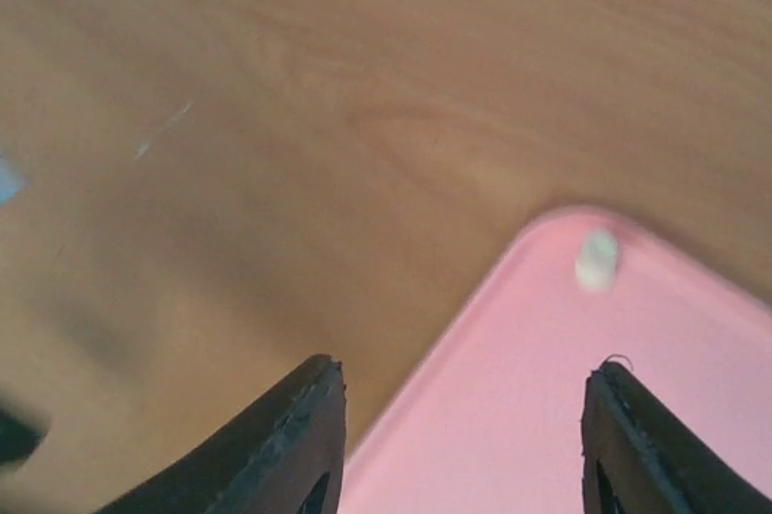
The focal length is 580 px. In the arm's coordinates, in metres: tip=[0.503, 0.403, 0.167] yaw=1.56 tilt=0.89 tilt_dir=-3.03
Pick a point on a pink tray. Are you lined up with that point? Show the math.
Pink tray: at (470, 457)
Going straight down, the gripper lands at: (525, 427)
Gap right in the picture ≈ -0.022 m
Gap up in the picture ≈ -0.011 m
Picture right, in the arm's axes = (cos(yaw), sin(yaw)) = (cos(1.56), sin(1.56)) = (0.011, 1.000)
Picture up, in the arm's axes = (-sin(yaw), cos(yaw)) = (-1.000, 0.011)
Move = gap right × picture right + gap up × picture up = -0.022 × (0.011, 1.000) + (-0.011) × (-1.000, 0.011) = (0.011, -0.022) m
New position = tip + move = (0.503, 0.403) + (0.011, -0.022) = (0.514, 0.381) m
Distance to move = √(0.011² + (-0.022)²) = 0.025 m
Lined up (within 0.02 m)? 0.025 ≥ 0.02, so no
